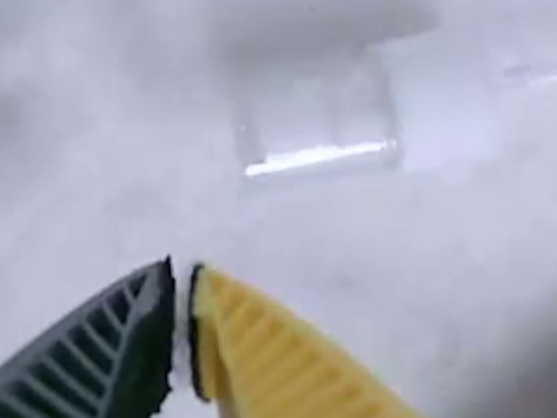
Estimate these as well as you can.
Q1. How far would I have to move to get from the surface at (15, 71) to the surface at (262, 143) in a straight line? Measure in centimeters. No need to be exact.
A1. Approximately 5 cm.

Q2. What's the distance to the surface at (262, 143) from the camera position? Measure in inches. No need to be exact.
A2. 6 in or so.

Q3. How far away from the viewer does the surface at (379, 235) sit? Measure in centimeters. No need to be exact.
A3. The surface at (379, 235) sits about 17 cm away.

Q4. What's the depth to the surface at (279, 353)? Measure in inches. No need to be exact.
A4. I'd estimate 5 in.

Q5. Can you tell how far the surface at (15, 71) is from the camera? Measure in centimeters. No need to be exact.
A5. Approximately 15 cm.

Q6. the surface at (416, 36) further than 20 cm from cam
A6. no

